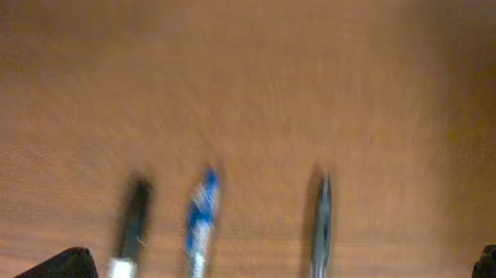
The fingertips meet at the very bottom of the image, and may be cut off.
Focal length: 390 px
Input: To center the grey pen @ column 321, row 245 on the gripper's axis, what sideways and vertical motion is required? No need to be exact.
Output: Right 2 centimetres, down 10 centimetres
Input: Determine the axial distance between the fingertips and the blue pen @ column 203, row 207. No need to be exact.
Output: 13 centimetres
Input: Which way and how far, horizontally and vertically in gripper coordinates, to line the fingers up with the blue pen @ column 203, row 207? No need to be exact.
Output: Left 5 centimetres, down 8 centimetres
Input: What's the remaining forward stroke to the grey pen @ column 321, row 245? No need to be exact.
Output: 12 centimetres
